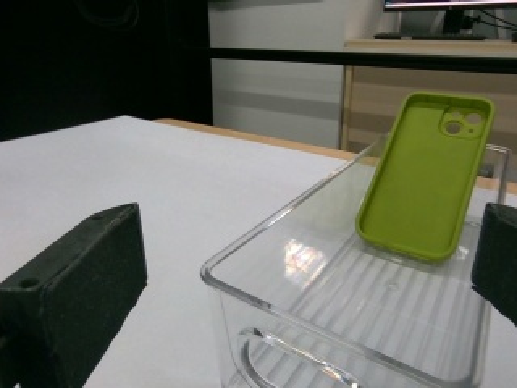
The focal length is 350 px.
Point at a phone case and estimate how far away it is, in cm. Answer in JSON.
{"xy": [414, 206], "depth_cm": 27.7}
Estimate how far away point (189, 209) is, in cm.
34.4
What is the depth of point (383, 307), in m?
0.218
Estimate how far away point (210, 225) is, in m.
0.313
